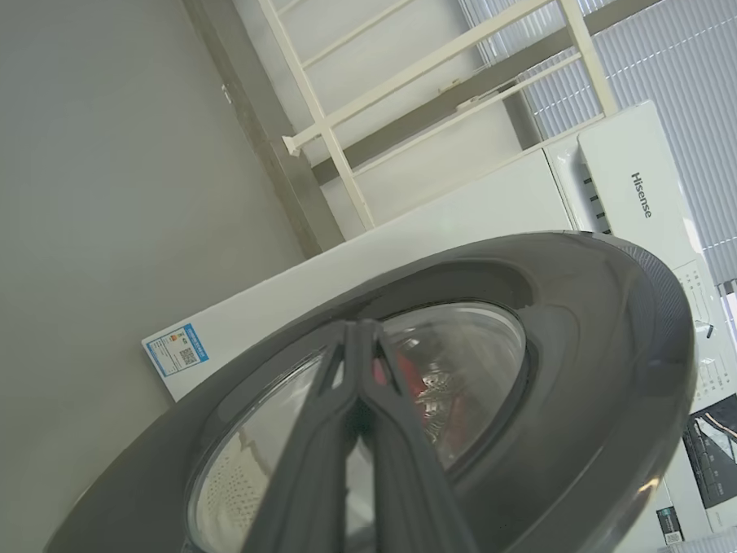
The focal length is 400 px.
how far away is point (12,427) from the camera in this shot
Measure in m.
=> 0.471 meters from the camera.
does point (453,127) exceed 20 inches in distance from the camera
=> Yes.
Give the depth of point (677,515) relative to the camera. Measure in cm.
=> Estimated at 51.8 centimeters.
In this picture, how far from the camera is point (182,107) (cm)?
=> Point (182,107) sits about 96.9 centimeters away.
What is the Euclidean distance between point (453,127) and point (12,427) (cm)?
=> The distance is about 119.9 centimeters.
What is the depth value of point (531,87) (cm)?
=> 112.7 centimeters from the camera.
